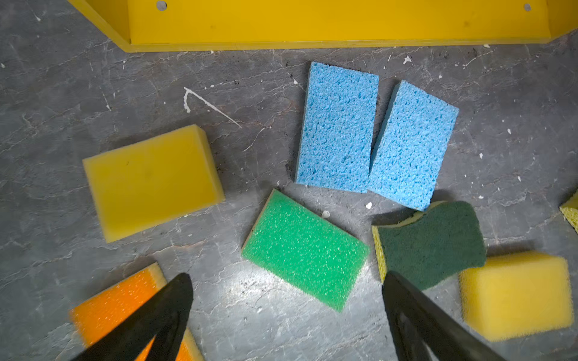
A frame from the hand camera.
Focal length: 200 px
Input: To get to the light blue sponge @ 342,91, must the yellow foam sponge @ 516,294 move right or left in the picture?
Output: Left.
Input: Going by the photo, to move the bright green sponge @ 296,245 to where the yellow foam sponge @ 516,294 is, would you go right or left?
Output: Right.
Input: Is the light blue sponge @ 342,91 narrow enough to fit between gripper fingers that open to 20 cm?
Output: Yes.
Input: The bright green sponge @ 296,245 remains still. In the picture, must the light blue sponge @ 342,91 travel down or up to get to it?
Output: Down.
